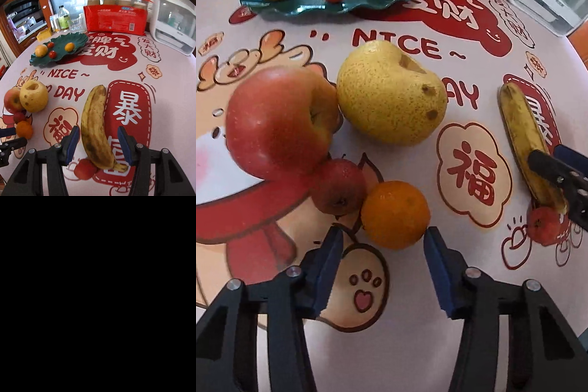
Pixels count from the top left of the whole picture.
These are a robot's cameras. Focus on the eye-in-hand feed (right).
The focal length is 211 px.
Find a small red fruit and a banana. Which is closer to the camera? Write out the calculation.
Small red fruit: pixel (339, 191), depth ≈ 11.1 cm
Banana: pixel (524, 132), depth ≈ 15.0 cm
Depths: 11.1 < 15.0
Closer: small red fruit
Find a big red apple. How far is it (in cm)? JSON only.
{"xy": [279, 124], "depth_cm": 8.5}
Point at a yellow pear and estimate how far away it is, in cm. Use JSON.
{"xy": [390, 93], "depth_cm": 9.9}
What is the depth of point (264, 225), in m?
0.12
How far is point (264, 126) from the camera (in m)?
0.08
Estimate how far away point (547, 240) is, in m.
0.14
